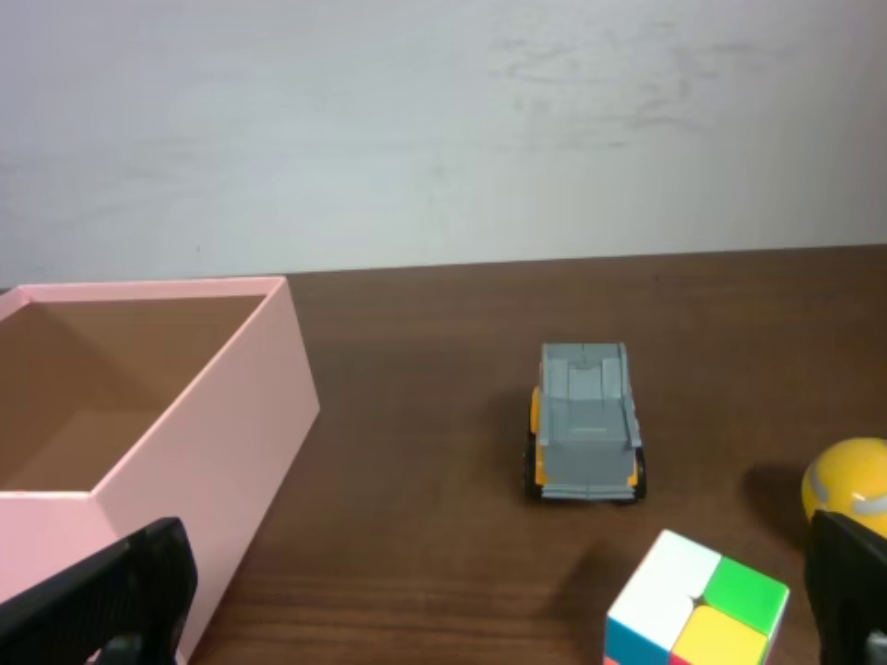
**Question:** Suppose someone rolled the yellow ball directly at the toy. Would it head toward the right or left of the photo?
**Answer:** left

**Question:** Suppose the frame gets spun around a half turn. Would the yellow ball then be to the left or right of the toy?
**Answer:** left

